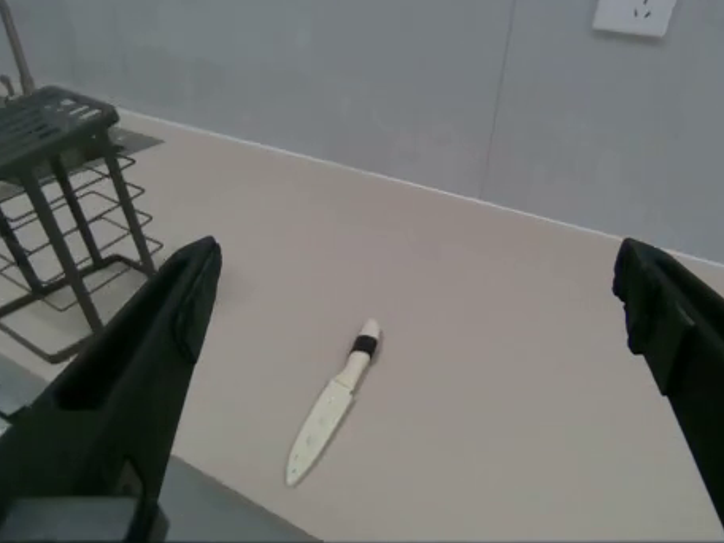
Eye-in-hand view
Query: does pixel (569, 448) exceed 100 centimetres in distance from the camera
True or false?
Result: False
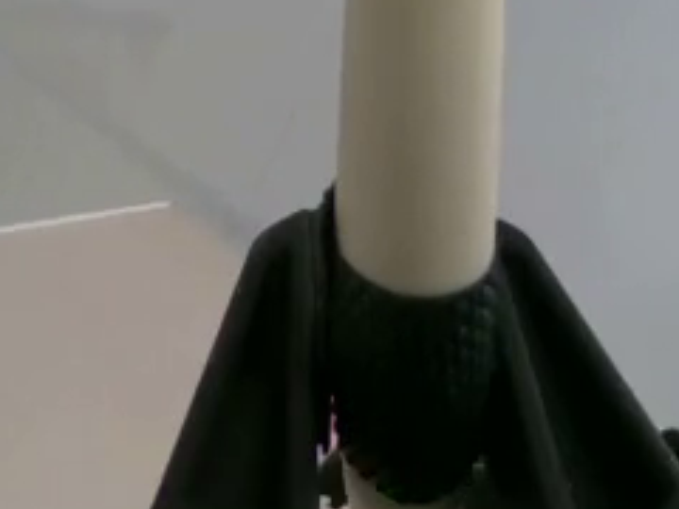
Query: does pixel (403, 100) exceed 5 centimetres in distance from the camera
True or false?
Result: True
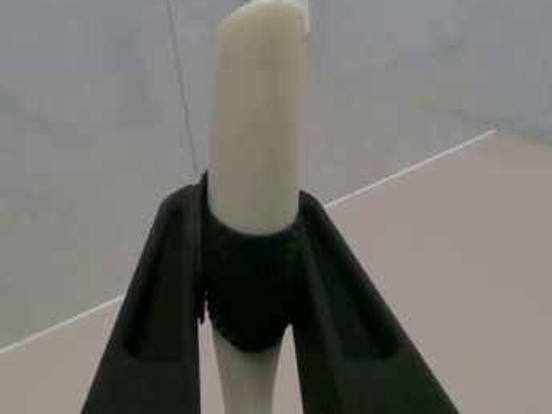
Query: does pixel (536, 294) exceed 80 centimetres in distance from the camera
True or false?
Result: False
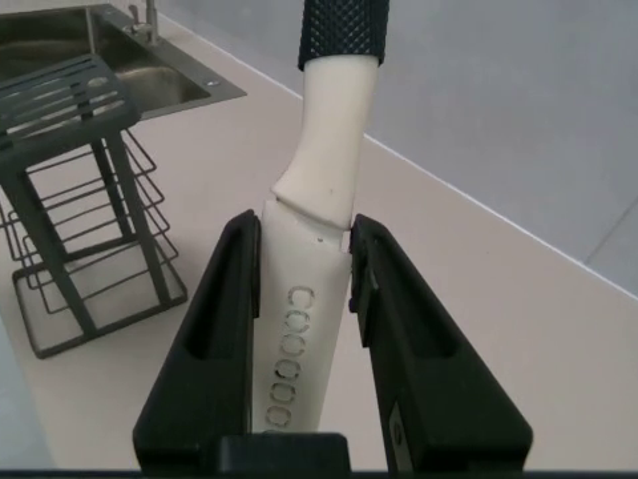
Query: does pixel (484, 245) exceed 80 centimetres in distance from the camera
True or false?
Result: False
